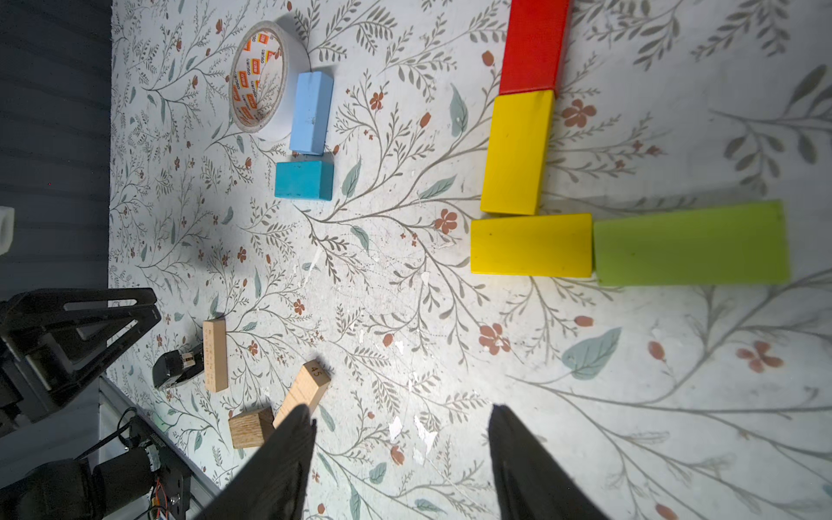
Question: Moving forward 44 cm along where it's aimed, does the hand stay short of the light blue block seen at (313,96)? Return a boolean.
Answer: false

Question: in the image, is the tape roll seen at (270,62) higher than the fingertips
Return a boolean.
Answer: True.

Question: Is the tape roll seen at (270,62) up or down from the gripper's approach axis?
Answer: In the gripper's frame, the vertical direction toward the tape roll seen at (270,62) is up.

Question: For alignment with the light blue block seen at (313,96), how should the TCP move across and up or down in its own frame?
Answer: It's 7.7 cm left and 9.0 cm up in the gripper's frame.

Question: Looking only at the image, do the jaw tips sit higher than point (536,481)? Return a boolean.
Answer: True.

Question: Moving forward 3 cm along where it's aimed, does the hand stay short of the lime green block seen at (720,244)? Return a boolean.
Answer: true

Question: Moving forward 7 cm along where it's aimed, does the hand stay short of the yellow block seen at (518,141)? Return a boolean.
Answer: true

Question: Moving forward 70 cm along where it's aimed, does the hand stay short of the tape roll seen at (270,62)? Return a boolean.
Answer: false

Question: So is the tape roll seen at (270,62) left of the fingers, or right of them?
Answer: From what I can see, left.

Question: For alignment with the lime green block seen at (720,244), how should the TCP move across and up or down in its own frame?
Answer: Shift 13.2 cm right and 3.7 cm up.

